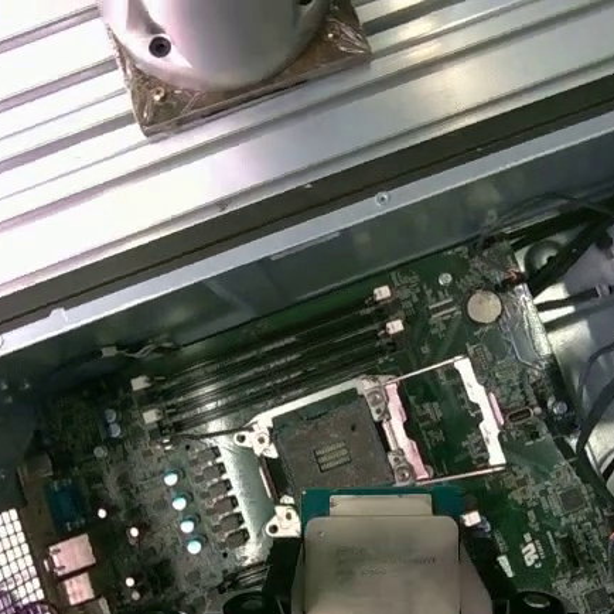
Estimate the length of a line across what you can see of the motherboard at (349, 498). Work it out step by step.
Physical size ≈ 30.0 cm
Endpoints: (62, 602), (572, 418)
Size in the image = √((572 - 62)² + (602 - 418)²) = 542 px
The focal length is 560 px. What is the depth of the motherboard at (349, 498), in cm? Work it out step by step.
Distance = focal length · physical size / size in the image = 560 · 30.0 / 542 = 31.0 cm
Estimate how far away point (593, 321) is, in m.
0.345
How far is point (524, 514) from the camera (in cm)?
32.4
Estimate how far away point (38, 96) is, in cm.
37.5
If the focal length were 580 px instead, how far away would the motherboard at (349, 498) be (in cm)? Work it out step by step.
Distance = focal length · physical size / size in the image = 580 · 30.0 / 542 = 32.1 cm
